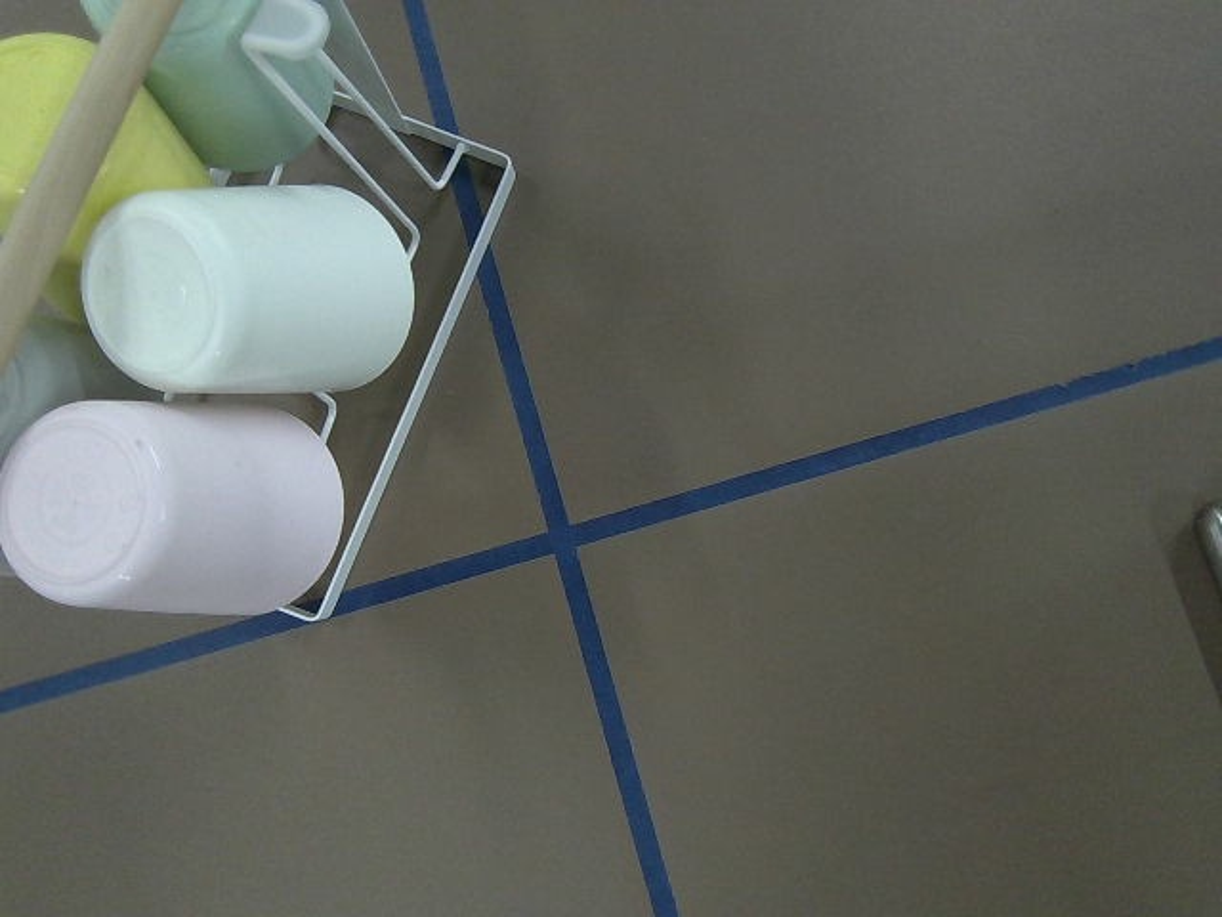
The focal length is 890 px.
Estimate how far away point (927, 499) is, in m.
0.395
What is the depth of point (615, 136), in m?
0.420
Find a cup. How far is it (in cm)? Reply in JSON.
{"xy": [138, 505], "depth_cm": 24.4}
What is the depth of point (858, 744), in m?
0.384
